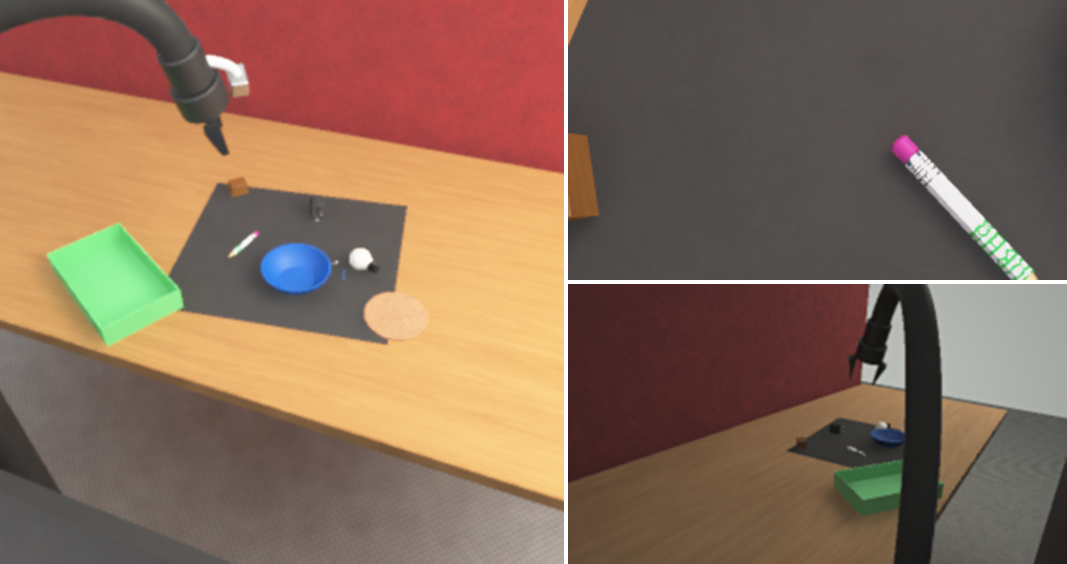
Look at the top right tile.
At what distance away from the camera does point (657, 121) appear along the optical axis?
0.327 metres

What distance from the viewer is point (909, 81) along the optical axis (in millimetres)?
308

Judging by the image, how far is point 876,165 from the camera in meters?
0.308

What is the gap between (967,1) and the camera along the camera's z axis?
1.001 feet

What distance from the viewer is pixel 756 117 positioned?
319 millimetres
